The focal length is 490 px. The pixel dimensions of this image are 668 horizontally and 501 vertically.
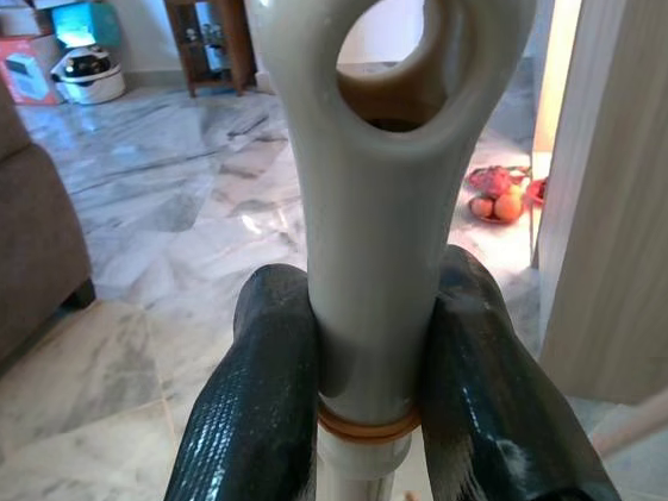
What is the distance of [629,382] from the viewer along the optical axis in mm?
882

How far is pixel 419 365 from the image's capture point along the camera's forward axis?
84mm

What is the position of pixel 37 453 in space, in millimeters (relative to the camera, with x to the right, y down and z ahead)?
(-601, 413, 971)

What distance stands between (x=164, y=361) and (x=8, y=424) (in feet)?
1.124

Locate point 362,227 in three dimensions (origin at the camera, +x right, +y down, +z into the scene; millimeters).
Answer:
(4, -3, 64)

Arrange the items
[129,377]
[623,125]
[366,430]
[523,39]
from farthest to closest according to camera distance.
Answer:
[129,377]
[623,125]
[366,430]
[523,39]

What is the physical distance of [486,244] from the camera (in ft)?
4.435

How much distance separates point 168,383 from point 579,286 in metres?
0.860

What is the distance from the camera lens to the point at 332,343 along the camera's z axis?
0.079 metres

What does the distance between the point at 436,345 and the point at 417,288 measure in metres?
0.011

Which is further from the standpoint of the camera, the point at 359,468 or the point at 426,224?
the point at 359,468

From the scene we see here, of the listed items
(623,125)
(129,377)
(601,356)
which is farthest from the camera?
(129,377)

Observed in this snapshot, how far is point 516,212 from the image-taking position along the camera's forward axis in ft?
4.566

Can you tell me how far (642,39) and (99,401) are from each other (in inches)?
45.80

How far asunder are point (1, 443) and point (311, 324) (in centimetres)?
121.9

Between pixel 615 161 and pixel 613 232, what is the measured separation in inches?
4.72

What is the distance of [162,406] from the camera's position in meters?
1.032

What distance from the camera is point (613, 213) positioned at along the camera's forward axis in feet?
2.351

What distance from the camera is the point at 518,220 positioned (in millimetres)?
1422

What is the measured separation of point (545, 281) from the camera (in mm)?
986

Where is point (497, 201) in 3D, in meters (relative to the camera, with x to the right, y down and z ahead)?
(0.465, -0.139, 1.395)

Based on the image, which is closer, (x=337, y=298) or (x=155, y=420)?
(x=337, y=298)
